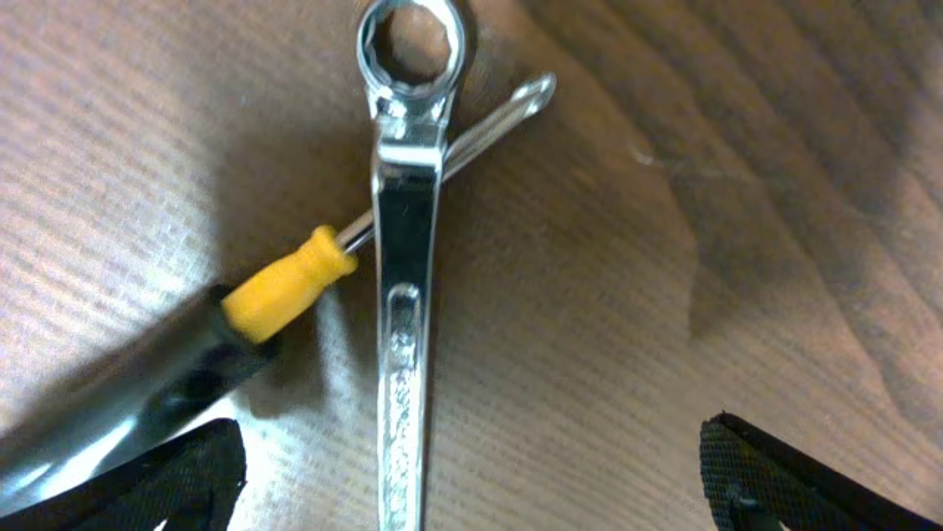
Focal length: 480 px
My fingers vs the screwdriver located at (149, 391): how far apart, left to right? Left by 2.5 inches.
i need the depth for the screwdriver located at (149, 391) 3.7 inches.
